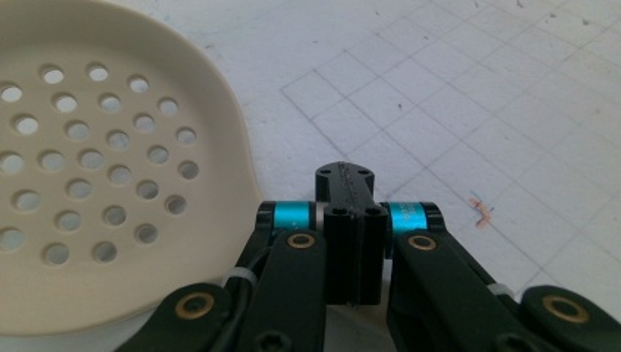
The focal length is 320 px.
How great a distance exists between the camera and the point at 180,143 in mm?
110

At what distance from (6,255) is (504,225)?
0.499 ft

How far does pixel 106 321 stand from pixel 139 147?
5.3cm

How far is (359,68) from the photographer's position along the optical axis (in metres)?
0.150

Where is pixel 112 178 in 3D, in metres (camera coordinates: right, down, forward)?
(-0.065, 0.001, 0.103)

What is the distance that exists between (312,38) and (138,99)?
96 millimetres

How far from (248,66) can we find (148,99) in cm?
6.5

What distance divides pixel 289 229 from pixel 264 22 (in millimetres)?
141

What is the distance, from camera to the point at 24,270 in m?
0.089

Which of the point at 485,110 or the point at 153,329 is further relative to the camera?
the point at 485,110

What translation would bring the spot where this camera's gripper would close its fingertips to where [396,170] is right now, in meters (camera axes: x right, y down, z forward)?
(0.023, -0.009, 0.007)

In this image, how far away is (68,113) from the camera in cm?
9.9

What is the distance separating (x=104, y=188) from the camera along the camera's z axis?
3.93 inches

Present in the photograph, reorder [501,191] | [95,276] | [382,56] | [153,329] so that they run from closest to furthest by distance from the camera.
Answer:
[153,329]
[95,276]
[501,191]
[382,56]

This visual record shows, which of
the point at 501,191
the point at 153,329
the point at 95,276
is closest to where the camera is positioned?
the point at 153,329

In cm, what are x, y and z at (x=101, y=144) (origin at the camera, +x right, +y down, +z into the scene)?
(-6.7, -1.0, 10.1)

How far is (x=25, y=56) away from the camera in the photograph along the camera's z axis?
0.094 metres

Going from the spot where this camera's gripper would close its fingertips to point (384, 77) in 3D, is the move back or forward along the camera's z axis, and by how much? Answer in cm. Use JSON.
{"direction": "forward", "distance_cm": 3.2}

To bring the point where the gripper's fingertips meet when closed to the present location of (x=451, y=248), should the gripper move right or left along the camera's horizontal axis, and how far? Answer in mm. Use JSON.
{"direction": "right", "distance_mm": 20}

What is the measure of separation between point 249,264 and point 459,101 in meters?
0.112

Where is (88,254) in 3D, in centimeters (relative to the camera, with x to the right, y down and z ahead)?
(-6.6, 2.3, 9.4)

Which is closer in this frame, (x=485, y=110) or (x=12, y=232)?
(x=12, y=232)

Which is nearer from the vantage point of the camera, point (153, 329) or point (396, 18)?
point (153, 329)

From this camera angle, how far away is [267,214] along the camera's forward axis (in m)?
0.081

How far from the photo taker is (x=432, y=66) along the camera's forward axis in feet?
0.480

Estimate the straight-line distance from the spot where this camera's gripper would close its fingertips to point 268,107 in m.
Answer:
0.056

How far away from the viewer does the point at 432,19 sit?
0.163 m
